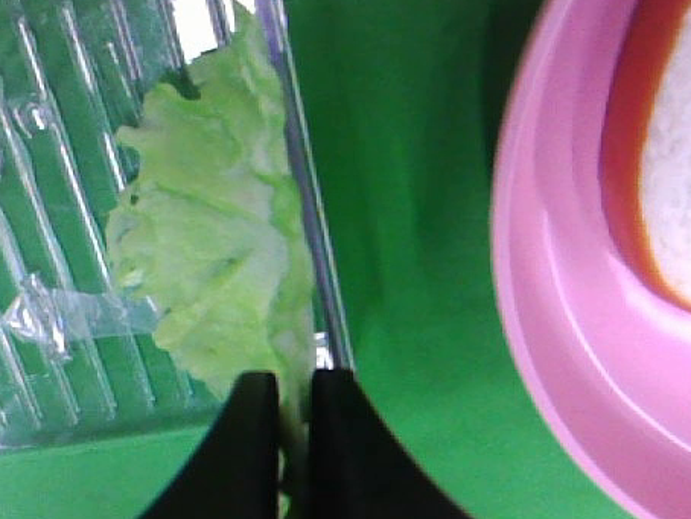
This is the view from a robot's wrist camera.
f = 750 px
**Question:** What's the range from the camera to the pale green lettuce leaf at (x=209, y=238)? Tell me briefly.
**Answer:** Somewhere near 17.2 cm.

**Question:** For the spot at (x=250, y=347) and the spot at (x=253, y=76), which is farther from the camera? Answer in a sentence.
**Answer:** That would be the spot at (x=250, y=347).

**Question:** Find the depth of the spot at (x=299, y=114). Answer in a sentence.
**Answer:** The camera is 17.1 cm from the spot at (x=299, y=114).

**Question:** Distance of the spot at (x=299, y=114) relative to the pale green lettuce leaf at (x=209, y=238)? Tell me briefly.
**Answer:** 3.5 cm or so.

**Question:** From the camera, how far is the spot at (x=292, y=139)? Tell me briefly.
**Answer:** 17.3 cm, roughly.

**Question:** Compute the depth of the spot at (x=439, y=201) in camera coordinates. Answer in a sentence.
**Answer:** The camera is 18.2 cm from the spot at (x=439, y=201).

**Question:** What's the camera's distance to the spot at (x=433, y=334)? Answer in a sentence.
**Answer:** The spot at (x=433, y=334) sits about 19.8 cm away.

